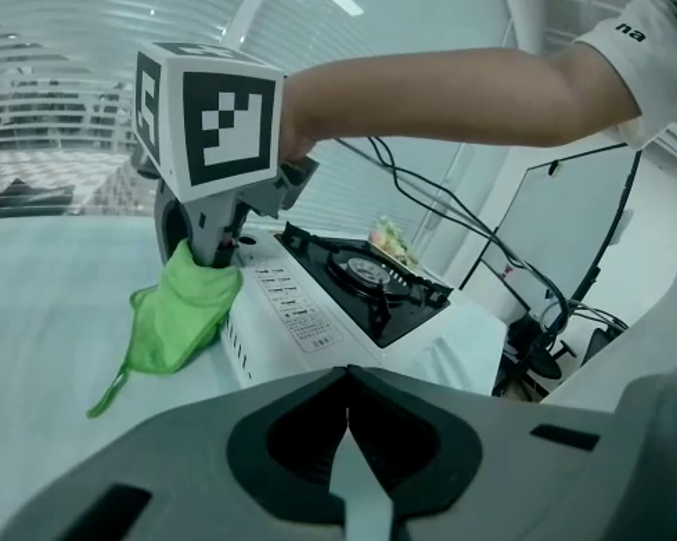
In this image, which is closer: the surface at x=190, y=169 or the surface at x=195, y=368? Reply in plain English.
Answer:
The surface at x=190, y=169 is the nearer one.
Can you tell me which is farther away, the surface at x=334, y=231 or the surface at x=248, y=263? Reply in plain English.
Answer:
The surface at x=334, y=231 is the more distant one.
Okay, the surface at x=511, y=155 versus the surface at x=259, y=187: which one's closer to the camera? Reply in plain English.
Answer:
The surface at x=259, y=187 is the nearer one.
What's the camera depth reading for the surface at x=328, y=150? Reply in plain English.
Answer:
It's about 21.1 inches away.
Distance between the surface at x=511, y=155 and the surface at x=195, y=368 please
Reply in plain English.
Answer:
100.5 inches
